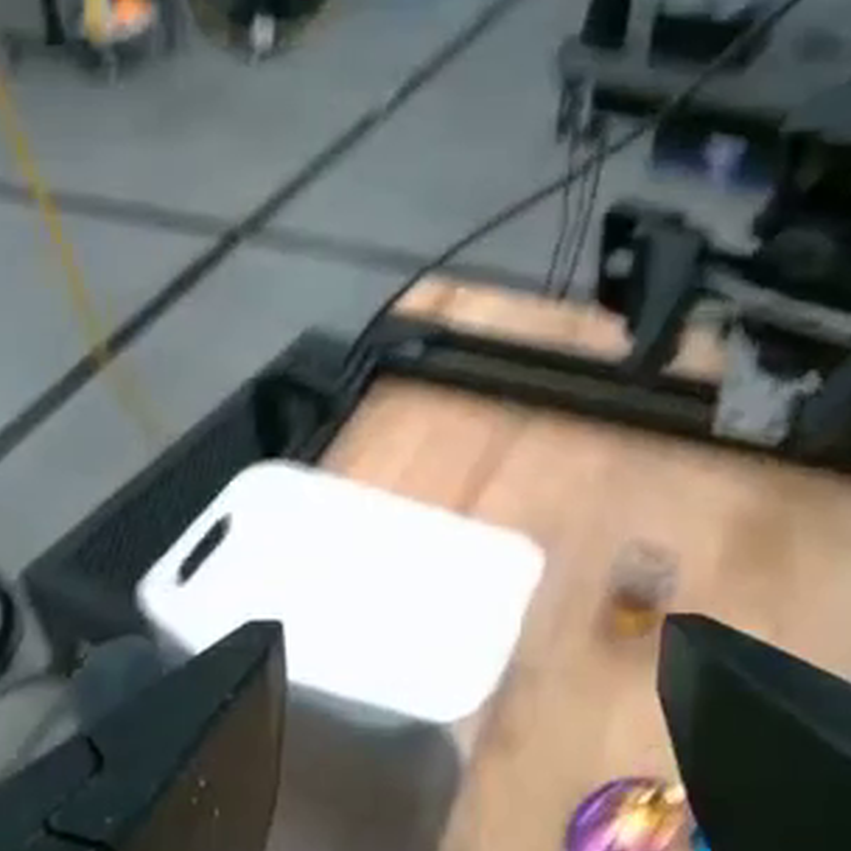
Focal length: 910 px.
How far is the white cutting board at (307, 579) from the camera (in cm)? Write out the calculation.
Physical size ≈ 20.3 cm
Endpoints: (176, 538), (513, 643)
Size in pixels = √((513 − 176)² + (643 − 538)²) = 353 px
Depth = focal length × physical size ÷ size in pixels = 910 × 20.3 ÷ 353 = 52.3 cm
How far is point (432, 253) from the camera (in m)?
2.764
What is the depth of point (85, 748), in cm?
7.2
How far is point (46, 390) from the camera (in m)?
2.245
